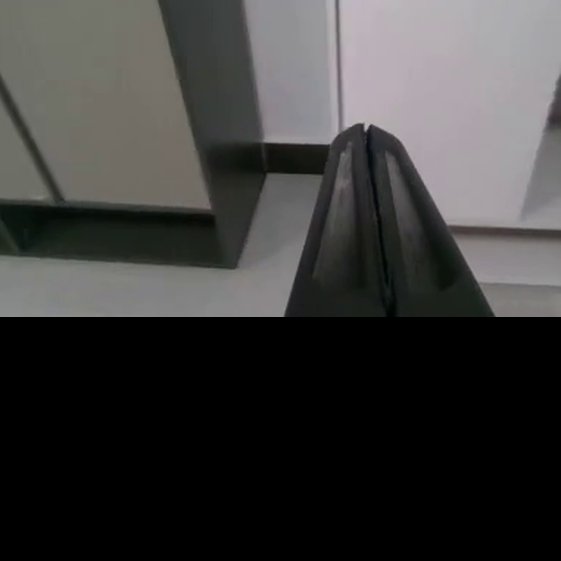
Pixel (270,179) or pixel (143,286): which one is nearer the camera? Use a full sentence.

Of pixel (143,286) and pixel (270,179), the one nearer the lens is pixel (143,286).

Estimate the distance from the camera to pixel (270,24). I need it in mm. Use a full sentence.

The image puts pixel (270,24) at a depth of 720 mm.

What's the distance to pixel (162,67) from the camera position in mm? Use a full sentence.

As far as I can tell, pixel (162,67) is 516 mm from the camera.

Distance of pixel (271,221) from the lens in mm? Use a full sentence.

Pixel (271,221) appears at a camera distance of 784 mm.

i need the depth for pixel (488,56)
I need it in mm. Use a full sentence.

The distance between the lens and pixel (488,56) is 440 mm.

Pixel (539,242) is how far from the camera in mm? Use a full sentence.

Pixel (539,242) has a depth from the camera of 645 mm.

